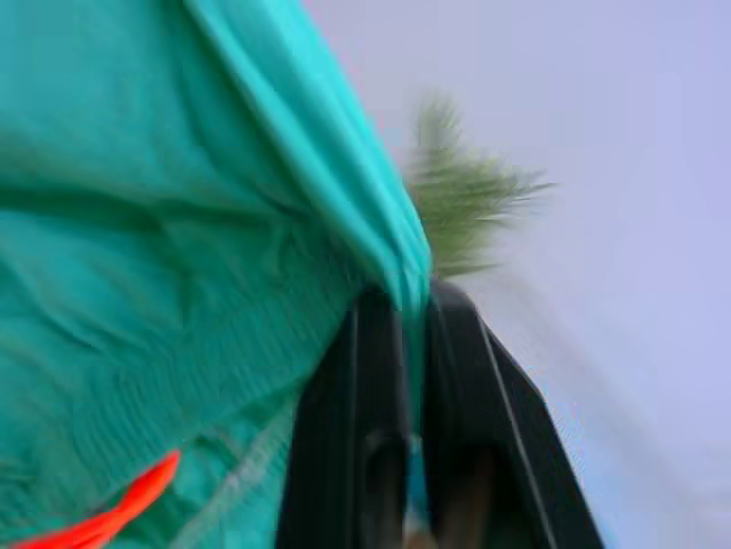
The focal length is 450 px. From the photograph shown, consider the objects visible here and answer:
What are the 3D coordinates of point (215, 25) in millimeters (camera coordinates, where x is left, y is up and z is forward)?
(25, 42, 75)

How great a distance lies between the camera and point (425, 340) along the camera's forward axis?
0.243 feet

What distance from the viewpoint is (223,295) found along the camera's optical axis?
0.105m

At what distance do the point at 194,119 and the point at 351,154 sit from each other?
0.033 metres

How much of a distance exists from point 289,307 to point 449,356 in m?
0.043

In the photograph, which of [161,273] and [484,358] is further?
[161,273]

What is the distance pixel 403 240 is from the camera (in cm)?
7.7

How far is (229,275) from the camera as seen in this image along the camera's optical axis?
103 mm

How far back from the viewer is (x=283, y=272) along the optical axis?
3.81 inches

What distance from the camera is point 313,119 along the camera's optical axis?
0.247 feet

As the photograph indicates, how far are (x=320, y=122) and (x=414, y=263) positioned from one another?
2.9 centimetres

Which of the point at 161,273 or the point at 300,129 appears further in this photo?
the point at 161,273

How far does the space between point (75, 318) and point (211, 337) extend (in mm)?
38

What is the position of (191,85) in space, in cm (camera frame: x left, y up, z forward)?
(3.2, 3.4, 8.2)

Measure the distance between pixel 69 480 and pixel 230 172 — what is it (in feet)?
0.294

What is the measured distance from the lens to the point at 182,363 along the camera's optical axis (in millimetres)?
105

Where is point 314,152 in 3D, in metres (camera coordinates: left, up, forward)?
(0.009, 0.020, 0.077)

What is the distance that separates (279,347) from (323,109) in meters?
0.052

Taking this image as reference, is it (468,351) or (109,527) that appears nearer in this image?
(468,351)

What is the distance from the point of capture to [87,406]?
4.32 inches

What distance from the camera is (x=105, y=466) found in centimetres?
10.9
